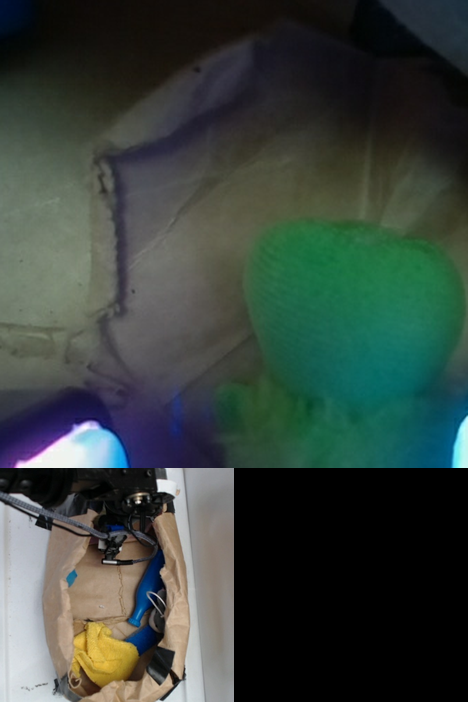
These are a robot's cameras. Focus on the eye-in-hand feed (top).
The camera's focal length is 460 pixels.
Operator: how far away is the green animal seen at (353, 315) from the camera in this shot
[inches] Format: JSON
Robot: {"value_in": 3.2}
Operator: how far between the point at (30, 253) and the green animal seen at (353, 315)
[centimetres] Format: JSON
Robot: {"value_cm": 6.2}
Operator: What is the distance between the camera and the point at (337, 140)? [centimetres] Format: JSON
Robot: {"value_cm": 9.5}
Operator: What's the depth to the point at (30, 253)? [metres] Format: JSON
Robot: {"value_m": 0.091}
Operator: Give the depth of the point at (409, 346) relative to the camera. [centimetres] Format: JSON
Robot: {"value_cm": 8.1}
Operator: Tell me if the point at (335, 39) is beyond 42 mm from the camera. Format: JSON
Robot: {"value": true}
